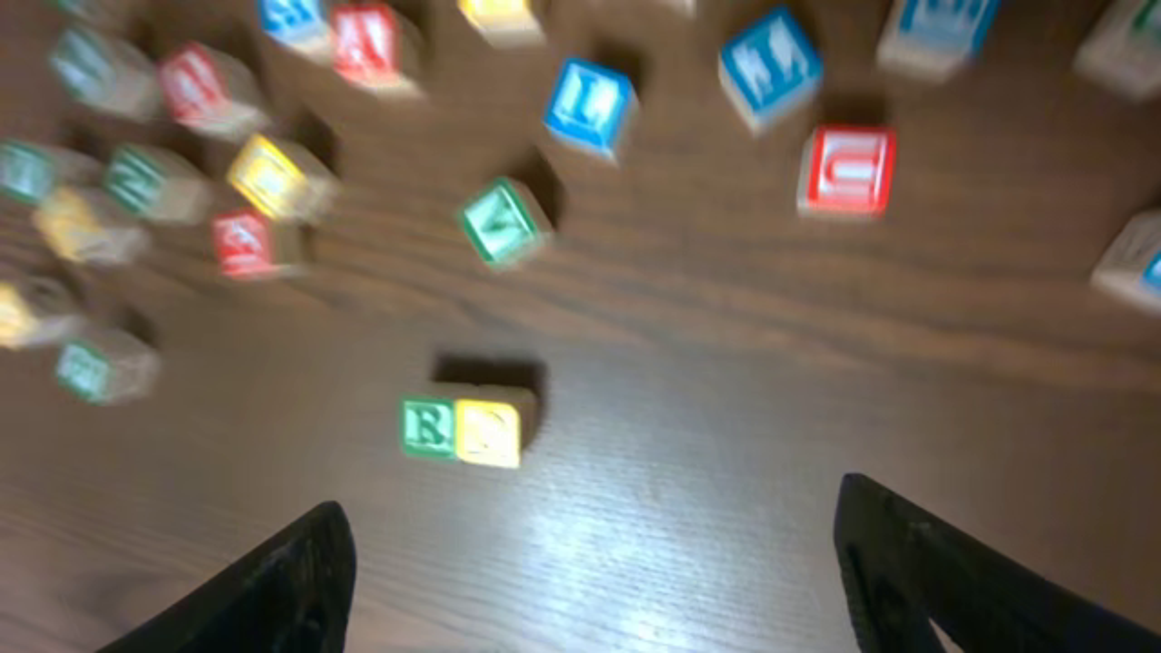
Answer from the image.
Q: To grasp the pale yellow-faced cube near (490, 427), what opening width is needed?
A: 3.1 centimeters.
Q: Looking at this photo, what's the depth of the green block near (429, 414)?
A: 28.5 centimeters.
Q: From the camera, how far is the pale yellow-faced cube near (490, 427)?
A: 27.8 centimeters.
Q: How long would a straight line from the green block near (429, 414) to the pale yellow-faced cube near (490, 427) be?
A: 3.2 centimeters.
